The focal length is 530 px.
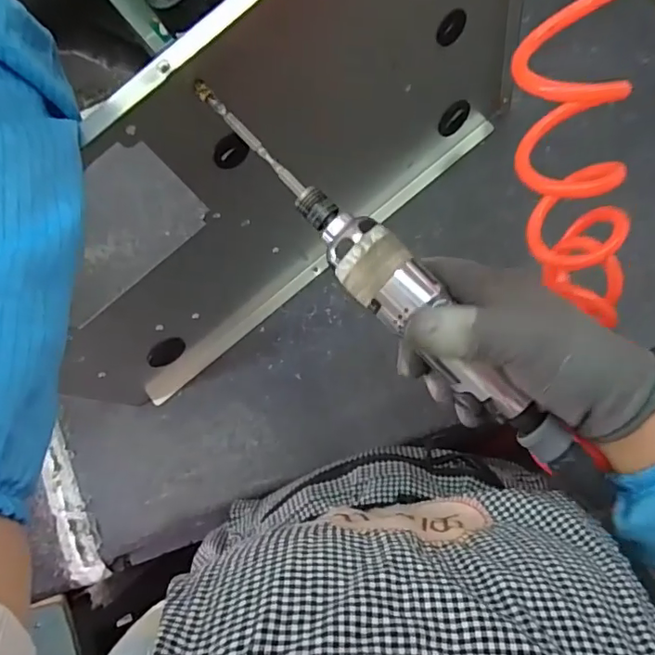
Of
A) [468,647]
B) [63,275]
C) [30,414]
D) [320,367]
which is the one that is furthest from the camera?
[320,367]

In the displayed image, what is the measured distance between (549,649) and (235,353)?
0.450 metres

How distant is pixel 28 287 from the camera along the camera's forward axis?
0.232 m

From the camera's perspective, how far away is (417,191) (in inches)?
23.26

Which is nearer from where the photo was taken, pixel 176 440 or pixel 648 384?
pixel 648 384

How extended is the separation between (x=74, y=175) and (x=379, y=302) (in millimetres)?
169

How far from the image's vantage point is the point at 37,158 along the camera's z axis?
10.54 inches

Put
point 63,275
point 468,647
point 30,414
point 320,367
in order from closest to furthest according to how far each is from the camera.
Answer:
point 468,647, point 30,414, point 63,275, point 320,367

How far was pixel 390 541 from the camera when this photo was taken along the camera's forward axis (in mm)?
247

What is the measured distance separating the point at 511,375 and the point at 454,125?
14.40 inches

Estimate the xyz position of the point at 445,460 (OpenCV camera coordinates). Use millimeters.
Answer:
(100, 112, 424)

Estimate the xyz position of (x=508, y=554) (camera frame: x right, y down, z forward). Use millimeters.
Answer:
(90, 113, 245)

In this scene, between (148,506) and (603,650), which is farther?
(148,506)

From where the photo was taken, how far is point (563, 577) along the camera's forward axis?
22.8cm

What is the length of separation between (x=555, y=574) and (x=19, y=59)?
363mm

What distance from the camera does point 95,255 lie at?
653 millimetres

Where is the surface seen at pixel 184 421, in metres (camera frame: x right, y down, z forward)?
(-0.151, 0.105, 0.583)

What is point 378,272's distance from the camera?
0.966ft

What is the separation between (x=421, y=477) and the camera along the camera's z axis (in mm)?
400

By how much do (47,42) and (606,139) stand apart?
52.3 cm

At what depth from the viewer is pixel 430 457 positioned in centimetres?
42.5

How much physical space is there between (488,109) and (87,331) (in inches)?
19.68

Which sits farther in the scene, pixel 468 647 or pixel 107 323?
pixel 107 323
